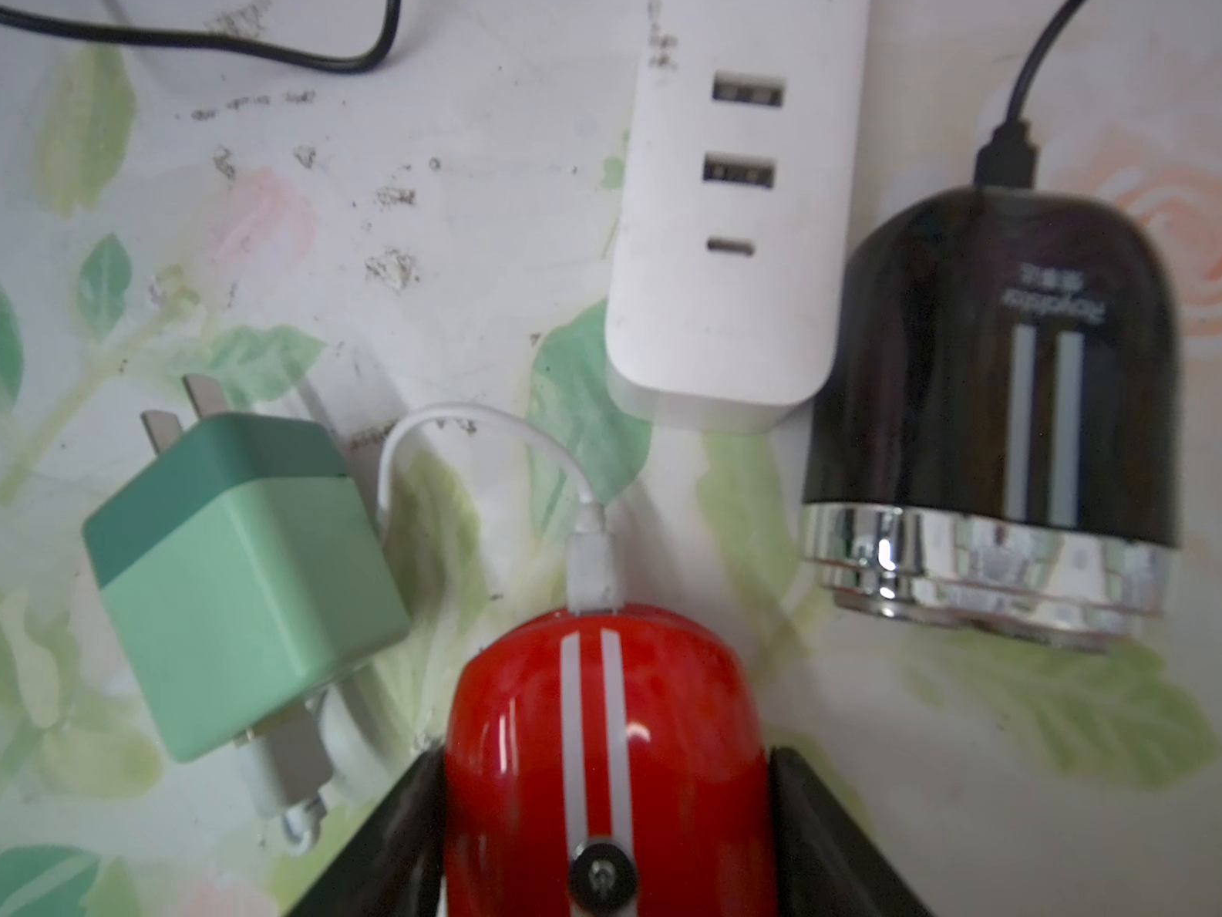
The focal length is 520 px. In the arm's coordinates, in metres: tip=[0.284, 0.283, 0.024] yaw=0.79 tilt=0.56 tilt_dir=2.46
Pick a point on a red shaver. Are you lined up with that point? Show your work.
Red shaver: at (603, 688)
Where the gripper would land: (611, 772)
Error right in the image ≈ 0.000 m
Error up in the image ≈ 0.020 m
Image right, in the arm's axes = (cos(yaw), sin(yaw)) = (cos(0.79), sin(0.79)) = (0.704, 0.710)
Image up, in the arm's axes = (-sin(yaw), cos(yaw)) = (-0.710, 0.704)
Move = error right × image right + error up × image up = 0.000 × (0.704, 0.710) + 0.020 × (-0.710, 0.704) = (-0.014, 0.014) m
New position = tip + move = (0.284, 0.283) + (-0.014, 0.014) = (0.270, 0.297) m
Distance to move = √((-0.014)² + 0.014²) = 0.01980 m
Lined up (within 0.02 m)? 0.01980 < 0.02, so yes
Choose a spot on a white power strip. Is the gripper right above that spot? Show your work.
White power strip: at (738, 312)
Where the gripper would land: (611, 772)
Error right in the image ≈ 0.022 m
Error up in the image ≈ 0.077 m
Image right, in the arm's axes = (cos(yaw), sin(yaw)) = (cos(0.79), sin(0.79)) = (0.704, 0.710)
Image up, in the arm's axes = (-sin(yaw), cos(yaw)) = (-0.710, 0.704)
Move = error right × image right + error up × image up = 0.022 × (0.704, 0.710) + 0.077 × (-0.710, 0.704) = (-0.039, 0.070) m
New position = tip + move = (0.284, 0.283) + (-0.039, 0.070) = (0.245, 0.353) m
Distance to move = √((-0.039)² + 0.070²) = 0.080 m
Lined up (within 0.02 m)? 0.080 ≥ 0.02, so no
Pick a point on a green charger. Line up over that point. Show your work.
Green charger: at (242, 584)
Where the gripper would land: (611, 772)
Error right in the image ≈ -0.064 m
Error up in the image ≈ 0.032 m
Image right, in the arm's axes = (cos(yaw), sin(yaw)) = (cos(0.79), sin(0.79)) = (0.704, 0.710)
Image up, in the arm's axes = (-sin(yaw), cos(yaw)) = (-0.710, 0.704)
Move = error right × image right + error up × image up = -0.064 × (0.704, 0.710) + 0.032 × (-0.710, 0.704) = (-0.068, -0.023) m
New position = tip + move = (0.284, 0.283) + (-0.068, -0.023) = (0.216, 0.260) m
Distance to move = √((-0.068)² + (-0.023)²) = 0.072 m
Lined up before moving (within 0.02 m)? 0.072 ≥ 0.02, so no
